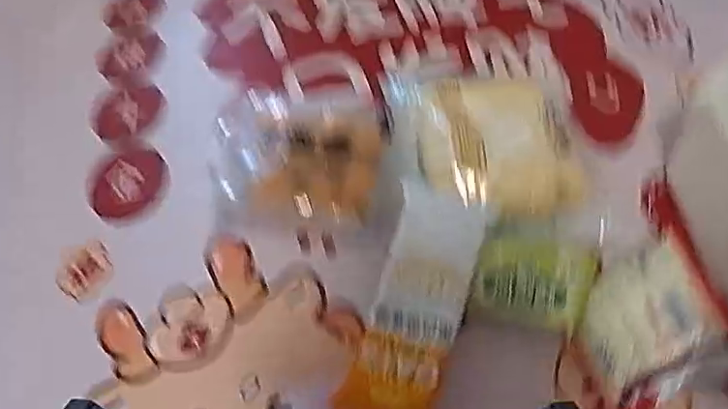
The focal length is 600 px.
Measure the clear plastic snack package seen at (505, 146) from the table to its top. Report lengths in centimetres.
4.0

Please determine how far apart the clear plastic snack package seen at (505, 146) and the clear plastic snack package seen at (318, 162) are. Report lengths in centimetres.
10.8

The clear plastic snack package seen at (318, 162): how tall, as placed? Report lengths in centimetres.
4.4

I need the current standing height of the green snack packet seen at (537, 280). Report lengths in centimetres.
3.4

